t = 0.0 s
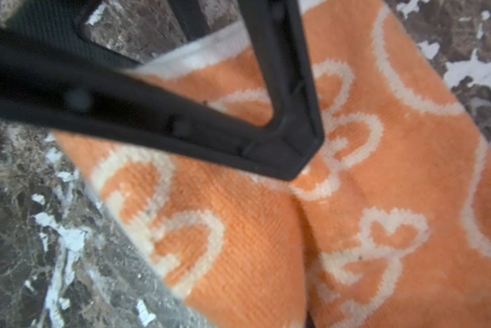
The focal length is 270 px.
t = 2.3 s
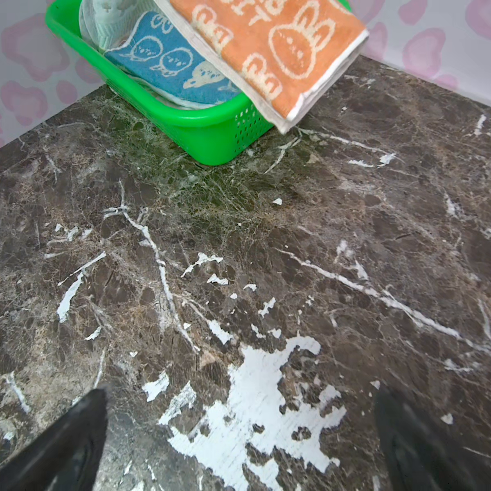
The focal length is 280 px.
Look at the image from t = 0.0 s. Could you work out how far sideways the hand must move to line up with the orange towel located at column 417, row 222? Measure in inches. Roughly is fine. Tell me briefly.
2 inches to the right, approximately.
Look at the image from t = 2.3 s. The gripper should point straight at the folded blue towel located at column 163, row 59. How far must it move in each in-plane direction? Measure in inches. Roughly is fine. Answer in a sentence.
Translate 4 inches to the left and 5 inches up.
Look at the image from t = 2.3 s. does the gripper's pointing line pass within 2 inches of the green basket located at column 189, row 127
No
